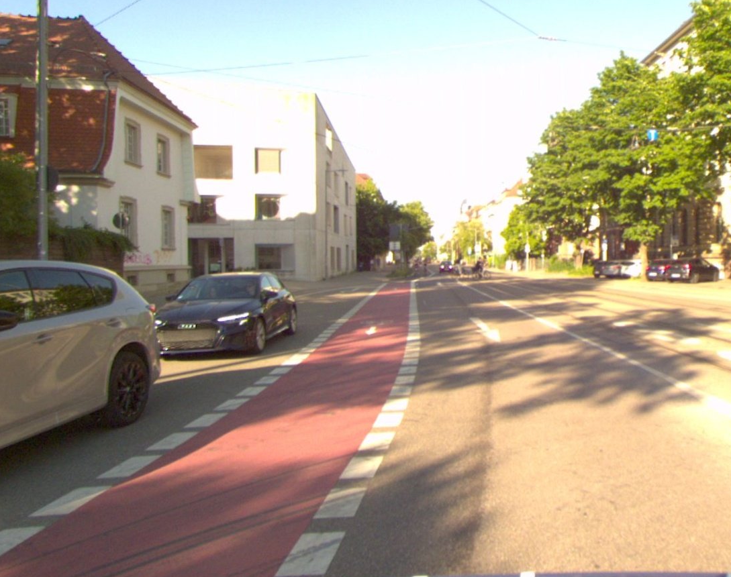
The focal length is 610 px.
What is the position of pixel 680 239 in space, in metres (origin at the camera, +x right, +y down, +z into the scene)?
(25.21, -3.89, 44.20)

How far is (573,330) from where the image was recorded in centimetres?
1316

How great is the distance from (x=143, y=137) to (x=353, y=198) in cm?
4443

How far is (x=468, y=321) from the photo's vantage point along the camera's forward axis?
1594cm

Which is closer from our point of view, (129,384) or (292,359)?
(129,384)

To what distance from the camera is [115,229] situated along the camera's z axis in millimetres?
24417

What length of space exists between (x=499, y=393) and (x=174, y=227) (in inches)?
1015

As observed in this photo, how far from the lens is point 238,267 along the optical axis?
155ft

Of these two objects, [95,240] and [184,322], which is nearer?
[184,322]

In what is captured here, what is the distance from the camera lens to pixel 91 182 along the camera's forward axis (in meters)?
24.0

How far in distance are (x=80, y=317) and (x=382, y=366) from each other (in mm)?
4680

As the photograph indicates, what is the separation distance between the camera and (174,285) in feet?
101

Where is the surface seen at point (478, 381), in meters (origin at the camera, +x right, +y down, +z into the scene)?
(1.63, 1.30, 8.47)

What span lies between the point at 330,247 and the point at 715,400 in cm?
4701

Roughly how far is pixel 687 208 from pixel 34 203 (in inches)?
1656

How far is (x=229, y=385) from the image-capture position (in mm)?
9523

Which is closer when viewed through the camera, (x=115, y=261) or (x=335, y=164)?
(x=115, y=261)

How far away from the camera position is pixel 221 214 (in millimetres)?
47641

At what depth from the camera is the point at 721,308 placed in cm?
1687

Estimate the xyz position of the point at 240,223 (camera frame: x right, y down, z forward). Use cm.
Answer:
(-801, -467, 4705)

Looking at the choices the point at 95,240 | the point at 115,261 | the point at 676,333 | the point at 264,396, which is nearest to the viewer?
the point at 264,396

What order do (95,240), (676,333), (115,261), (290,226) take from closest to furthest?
(676,333) → (95,240) → (115,261) → (290,226)

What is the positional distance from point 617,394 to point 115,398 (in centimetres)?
532
